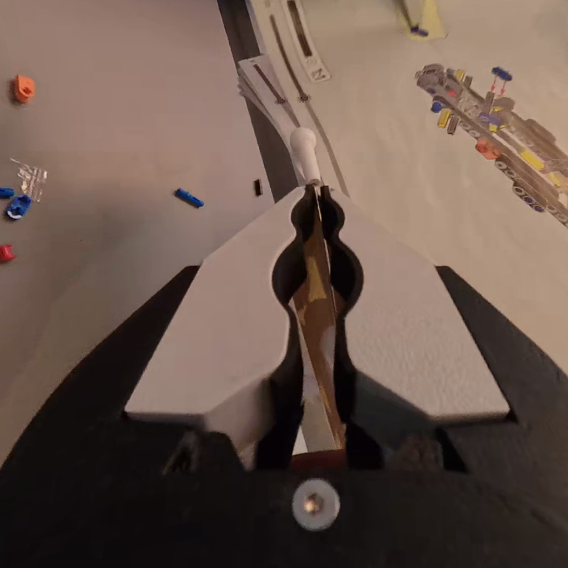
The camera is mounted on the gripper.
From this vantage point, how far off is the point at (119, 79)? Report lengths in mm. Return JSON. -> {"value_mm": 295}
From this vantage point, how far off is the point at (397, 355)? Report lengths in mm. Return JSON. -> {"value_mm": 74}
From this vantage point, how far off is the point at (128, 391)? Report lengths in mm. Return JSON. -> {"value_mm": 73}
